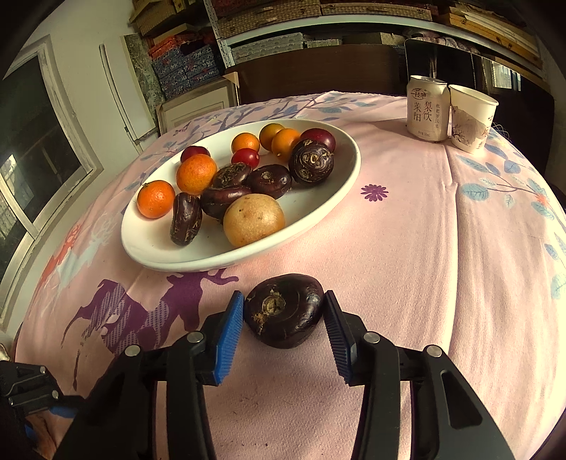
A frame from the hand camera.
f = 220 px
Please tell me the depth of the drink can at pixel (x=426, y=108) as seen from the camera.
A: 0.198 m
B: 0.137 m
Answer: A
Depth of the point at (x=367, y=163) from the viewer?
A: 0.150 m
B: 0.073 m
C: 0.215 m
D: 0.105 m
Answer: C
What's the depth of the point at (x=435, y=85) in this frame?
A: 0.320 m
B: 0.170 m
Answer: B
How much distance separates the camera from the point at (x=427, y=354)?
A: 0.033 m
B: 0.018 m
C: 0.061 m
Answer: C
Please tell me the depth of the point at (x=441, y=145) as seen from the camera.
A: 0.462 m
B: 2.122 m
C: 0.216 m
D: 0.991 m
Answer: C
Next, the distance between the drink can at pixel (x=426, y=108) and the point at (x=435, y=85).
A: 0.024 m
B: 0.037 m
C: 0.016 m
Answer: B
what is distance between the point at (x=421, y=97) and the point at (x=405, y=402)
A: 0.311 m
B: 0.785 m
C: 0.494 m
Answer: A
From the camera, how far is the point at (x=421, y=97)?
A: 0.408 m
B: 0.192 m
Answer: B
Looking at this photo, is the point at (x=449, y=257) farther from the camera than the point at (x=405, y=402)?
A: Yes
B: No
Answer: A
